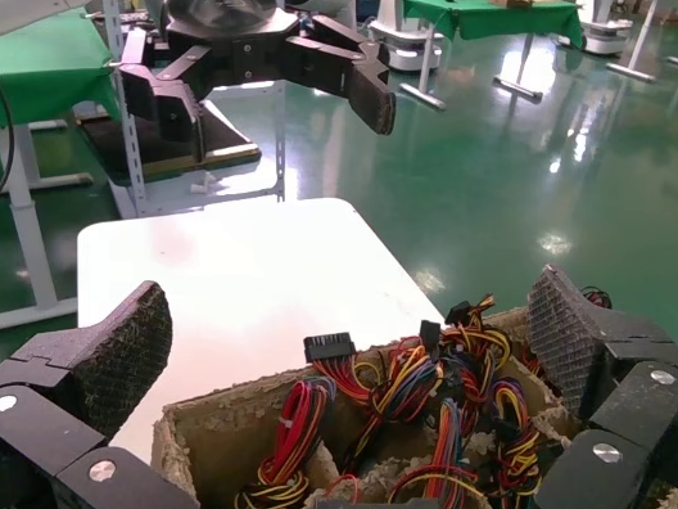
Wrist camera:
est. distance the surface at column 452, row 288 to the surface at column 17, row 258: 1.52 m
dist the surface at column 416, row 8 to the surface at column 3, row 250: 2.67 m
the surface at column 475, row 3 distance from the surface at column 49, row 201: 2.62 m
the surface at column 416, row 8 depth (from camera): 3.39 m
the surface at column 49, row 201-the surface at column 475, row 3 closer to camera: The surface at column 49, row 201
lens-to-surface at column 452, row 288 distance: 2.00 m
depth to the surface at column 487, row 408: 0.44 m
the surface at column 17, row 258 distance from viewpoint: 1.87 m
